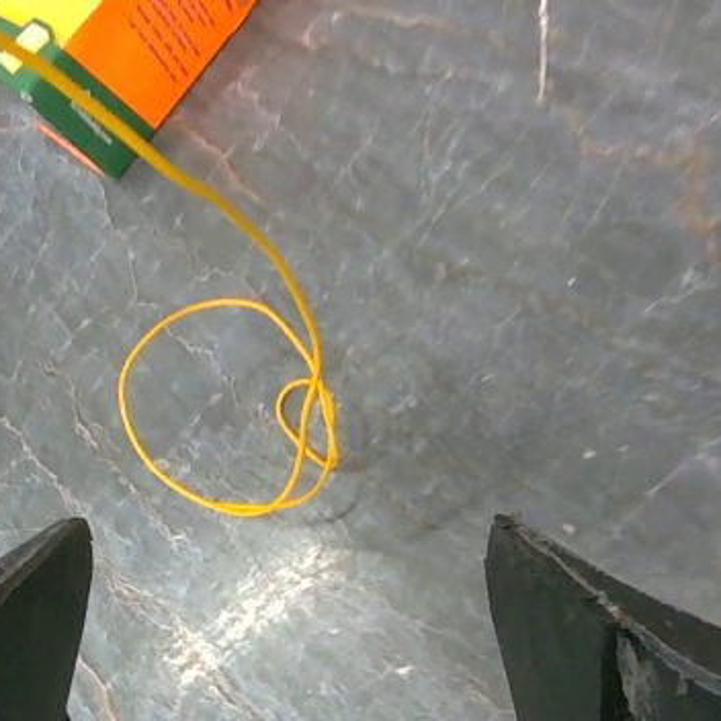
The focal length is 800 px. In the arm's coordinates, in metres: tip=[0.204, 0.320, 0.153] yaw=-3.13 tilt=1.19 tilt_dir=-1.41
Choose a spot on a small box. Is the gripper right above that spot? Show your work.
Small box: pixel (130, 23)
Spot straight below the gripper: (430, 602)
Error right in the image ≈ -0.096 m
Error up in the image ≈ 0.226 m
Image right, in the arm's axes = (cos(yaw), sin(yaw)) = (cos(-3.13), sin(-3.13)) = (-1.000, -0.012)
Image up, in the arm's axes = (-sin(yaw), cos(yaw)) = (0.012, -1.000)
Move = error right × image right + error up × image up = -0.096 × (-1.000, -0.012) + 0.226 × (0.012, -1.000) = (0.099, -0.225) m
Target = tip + move = (0.204, 0.320) + (0.099, -0.225) = (0.303, 0.095) m
Distance to move = √(0.099² + (-0.225)²) = 0.246 m
Lined up (within 0.02 m)? 0.246 ≥ 0.02, so no
